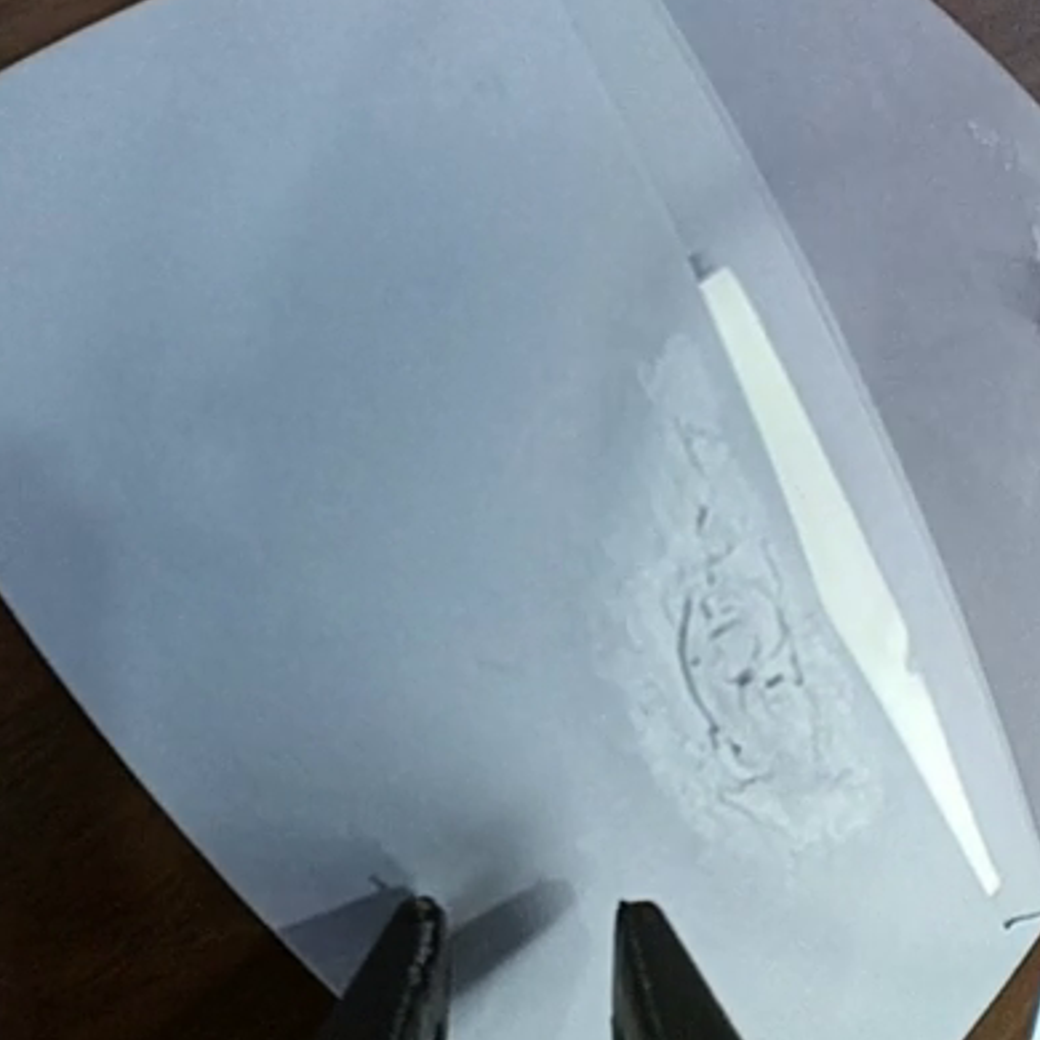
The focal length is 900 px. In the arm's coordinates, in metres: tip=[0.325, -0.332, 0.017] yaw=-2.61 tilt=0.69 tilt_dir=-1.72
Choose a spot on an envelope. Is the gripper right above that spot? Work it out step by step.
Envelope: pixel (542, 393)
Going straight down, the gripper lands at: (491, 910)
Offset right in the picture ≈ 0.005 m
Offset up in the picture ≈ 0.064 m
Picture right, in the arm's axes = (cos(yaw), sin(yaw)) = (cos(-2.61), sin(-2.61)) = (-0.862, -0.507)
Picture up, in the arm's axes = (-sin(yaw), cos(yaw)) = (0.507, -0.862)
Move = offset right · picture right + offset up · picture up = 0.005 · (-0.862, -0.507) + 0.064 · (0.507, -0.862) = (0.028, -0.058) m
Target = tip + move = (0.325, -0.332) + (0.028, -0.058) = (0.353, -0.390) m
Length of the move = √(0.028² + (-0.058)²) = 0.064 m
Lined up (within 0.02 m)? 0.064 ≥ 0.02, so no
